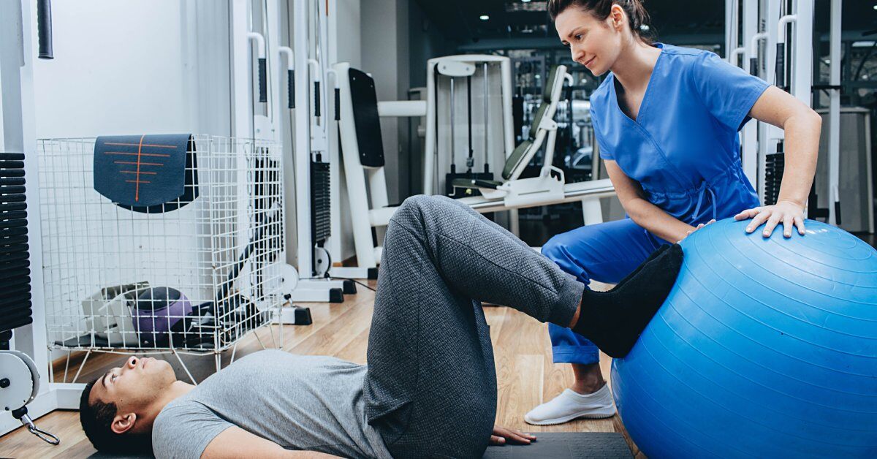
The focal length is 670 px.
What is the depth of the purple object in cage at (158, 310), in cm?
189.4
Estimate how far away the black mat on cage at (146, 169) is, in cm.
170.0
